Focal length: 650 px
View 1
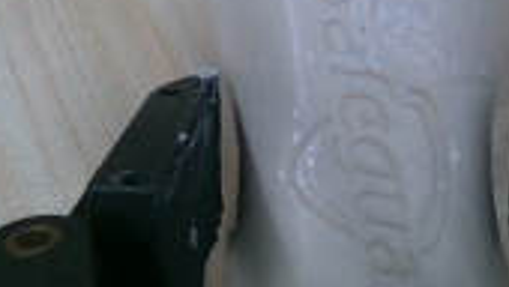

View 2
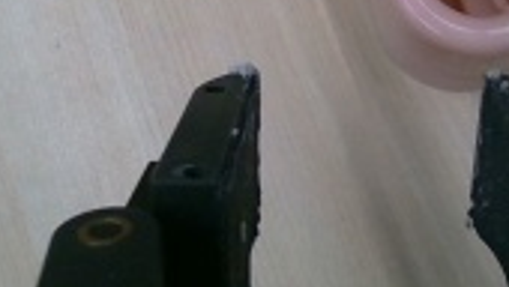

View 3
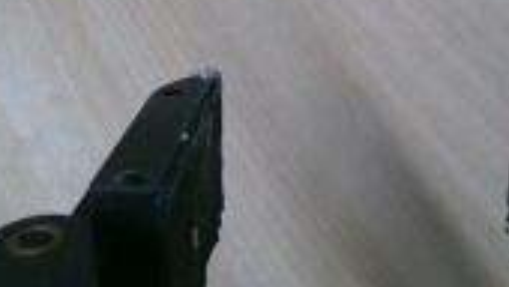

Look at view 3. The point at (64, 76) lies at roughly 0.170 m from the camera.
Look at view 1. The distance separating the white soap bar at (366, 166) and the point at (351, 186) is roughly 0.003 m.
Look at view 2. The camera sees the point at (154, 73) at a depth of 0.170 m.
